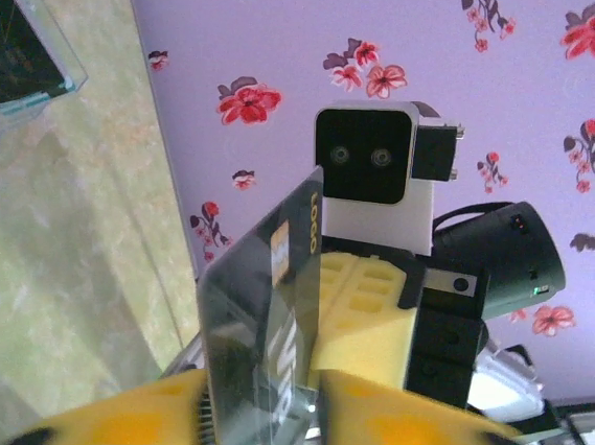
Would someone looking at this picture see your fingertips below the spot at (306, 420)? no
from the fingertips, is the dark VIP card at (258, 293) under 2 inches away yes
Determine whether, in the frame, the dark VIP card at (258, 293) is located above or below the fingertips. above
